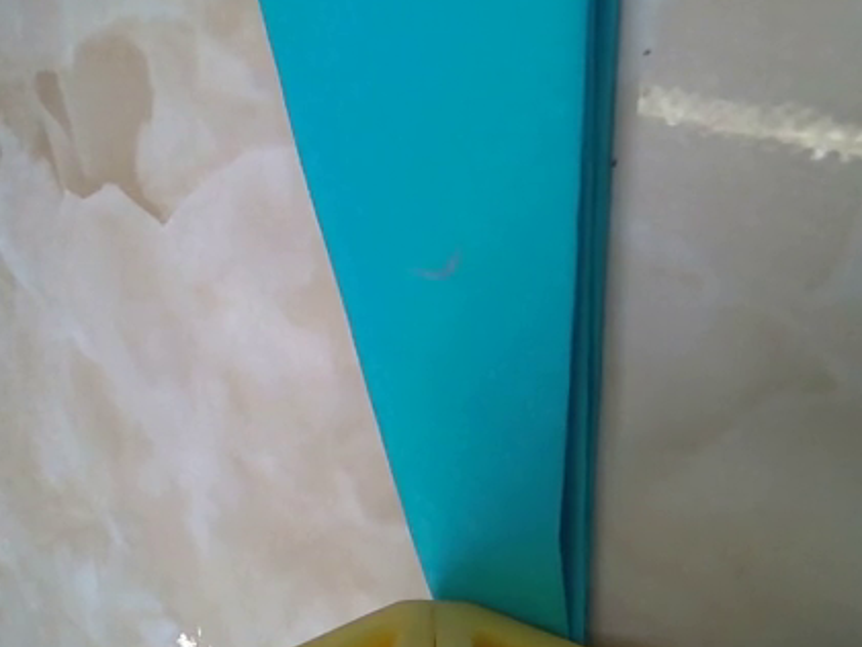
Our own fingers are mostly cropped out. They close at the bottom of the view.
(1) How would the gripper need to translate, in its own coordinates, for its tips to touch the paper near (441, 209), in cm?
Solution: 0.0 cm to the left; 4.9 cm up; 0.8 cm forward
